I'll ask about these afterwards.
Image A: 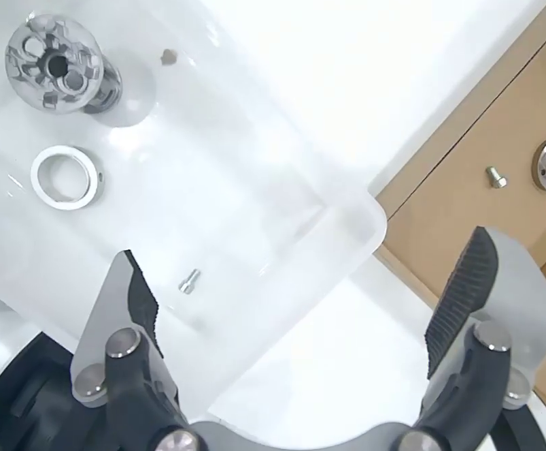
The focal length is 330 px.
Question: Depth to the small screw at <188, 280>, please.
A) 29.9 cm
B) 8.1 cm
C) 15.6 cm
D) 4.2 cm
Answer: A)

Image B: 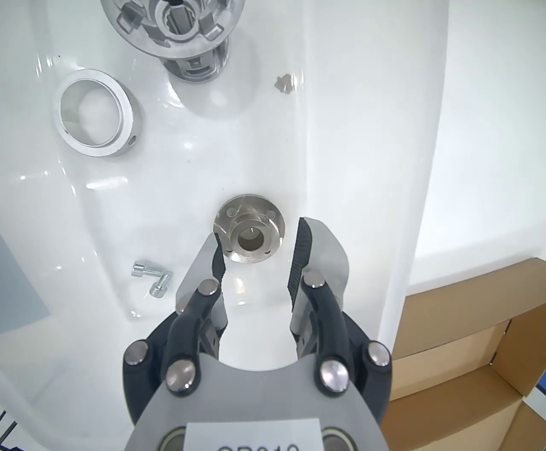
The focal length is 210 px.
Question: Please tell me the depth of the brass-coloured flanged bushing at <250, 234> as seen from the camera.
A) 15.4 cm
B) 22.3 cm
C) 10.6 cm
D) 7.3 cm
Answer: A)

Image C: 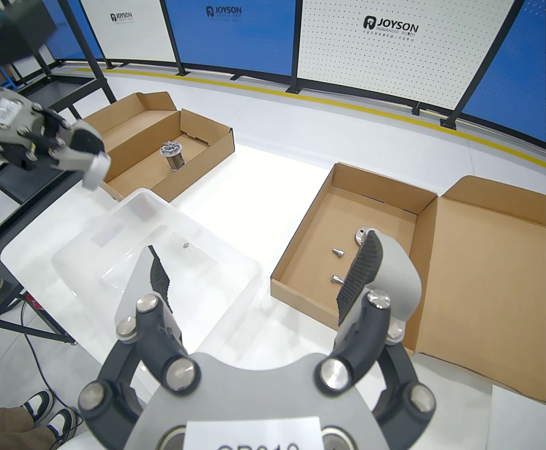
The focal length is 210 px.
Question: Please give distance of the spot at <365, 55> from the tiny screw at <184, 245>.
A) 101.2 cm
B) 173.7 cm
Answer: B)

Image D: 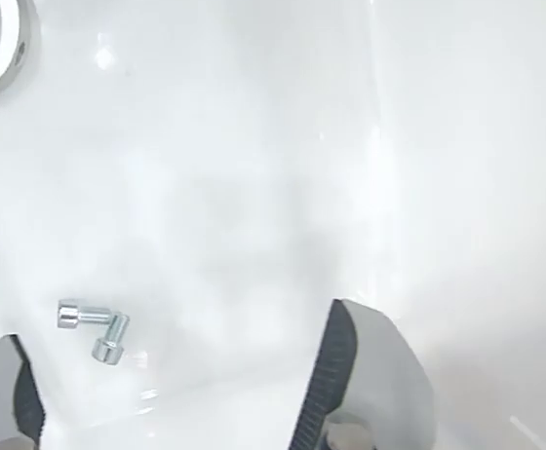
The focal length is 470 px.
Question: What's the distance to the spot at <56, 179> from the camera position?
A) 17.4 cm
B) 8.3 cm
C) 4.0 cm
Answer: A)

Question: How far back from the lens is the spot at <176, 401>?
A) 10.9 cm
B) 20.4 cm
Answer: B)

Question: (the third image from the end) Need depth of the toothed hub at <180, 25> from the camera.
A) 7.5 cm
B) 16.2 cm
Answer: A)

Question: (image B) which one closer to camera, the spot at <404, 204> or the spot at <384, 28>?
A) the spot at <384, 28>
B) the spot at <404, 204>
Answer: A)

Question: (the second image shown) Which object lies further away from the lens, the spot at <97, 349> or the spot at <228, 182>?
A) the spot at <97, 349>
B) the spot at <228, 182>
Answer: A)

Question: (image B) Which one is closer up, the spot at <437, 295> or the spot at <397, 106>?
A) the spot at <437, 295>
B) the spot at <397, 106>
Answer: B)

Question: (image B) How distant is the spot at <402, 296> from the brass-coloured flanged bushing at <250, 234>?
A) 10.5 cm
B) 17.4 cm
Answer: B)

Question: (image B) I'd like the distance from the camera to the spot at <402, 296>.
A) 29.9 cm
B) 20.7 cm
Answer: B)

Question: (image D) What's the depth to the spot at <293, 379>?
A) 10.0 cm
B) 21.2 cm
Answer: B)

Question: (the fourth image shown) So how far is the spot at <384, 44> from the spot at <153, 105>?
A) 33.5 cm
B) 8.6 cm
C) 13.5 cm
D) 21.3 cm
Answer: B)

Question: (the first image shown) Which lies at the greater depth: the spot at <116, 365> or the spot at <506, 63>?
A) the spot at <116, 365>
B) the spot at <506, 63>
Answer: B)

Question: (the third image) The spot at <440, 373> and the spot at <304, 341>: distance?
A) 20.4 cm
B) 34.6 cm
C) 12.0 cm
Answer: A)

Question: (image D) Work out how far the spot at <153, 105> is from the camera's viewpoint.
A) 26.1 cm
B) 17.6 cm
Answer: B)

